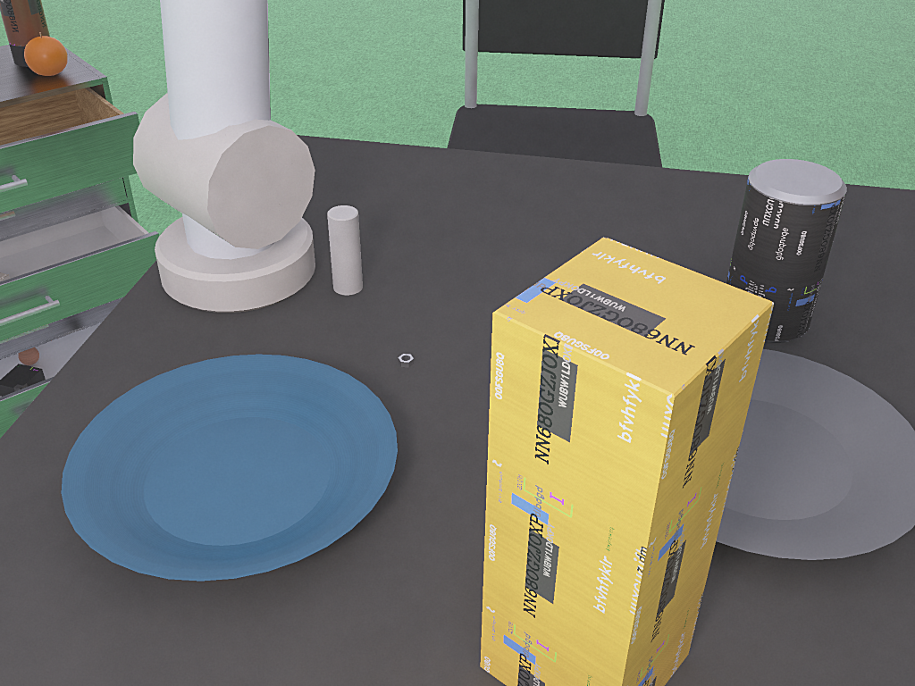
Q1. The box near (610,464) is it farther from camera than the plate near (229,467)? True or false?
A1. false

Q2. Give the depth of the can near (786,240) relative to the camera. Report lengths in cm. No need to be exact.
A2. ~65 cm

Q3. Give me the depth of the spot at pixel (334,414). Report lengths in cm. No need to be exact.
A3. ~62 cm

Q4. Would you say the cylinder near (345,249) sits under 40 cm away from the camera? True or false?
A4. false

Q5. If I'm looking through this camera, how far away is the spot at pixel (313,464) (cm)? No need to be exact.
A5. ~59 cm

